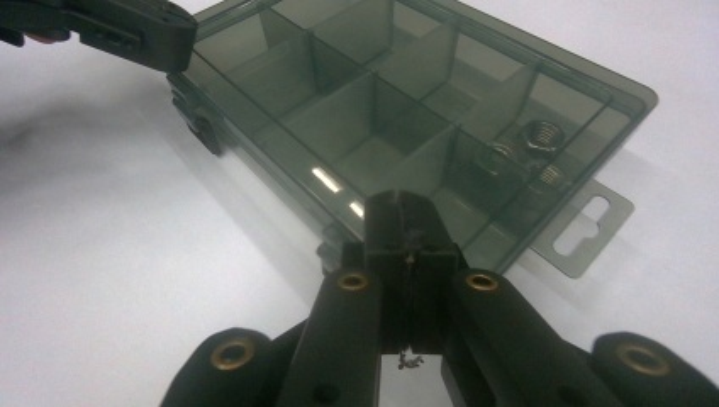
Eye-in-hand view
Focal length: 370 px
How much distance separates the camera from the box at (382, 94)?
Close to 17.3 cm.
how far away is the box at (382, 94) from the point at (499, 24)
7.3 cm
What's the range from the camera to the point at (499, 24)?
The depth is 18.5 cm.
Of the point at (526, 161) and the point at (68, 153), which is a longer way from the camera?
The more distant is the point at (68, 153).
What's the range from the camera to the point at (418, 89)?
It's about 20.6 cm away.
please estimate depth for the point at (343, 17)
About 20.2 cm.
Tell me how far into the scene the point at (238, 112) sits, measured from the camera.
Approximately 15.5 cm.
